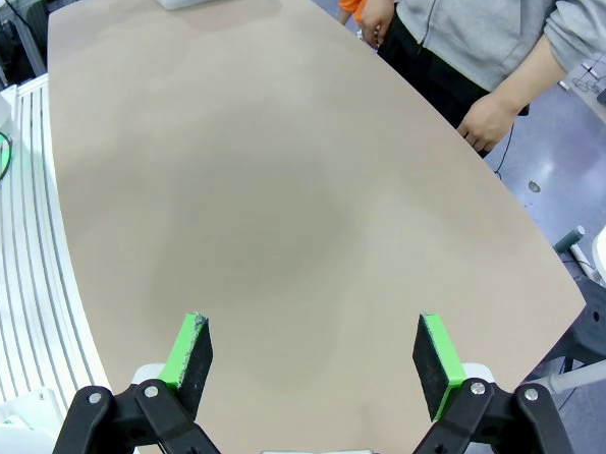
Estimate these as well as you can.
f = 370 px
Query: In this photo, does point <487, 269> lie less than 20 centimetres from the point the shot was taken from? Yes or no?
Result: No.
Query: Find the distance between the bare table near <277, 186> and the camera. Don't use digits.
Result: Forty-seven centimetres.
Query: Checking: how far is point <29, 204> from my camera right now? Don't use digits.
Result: Fifty-eight centimetres.
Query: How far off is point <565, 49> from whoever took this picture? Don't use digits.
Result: Forty-five centimetres.
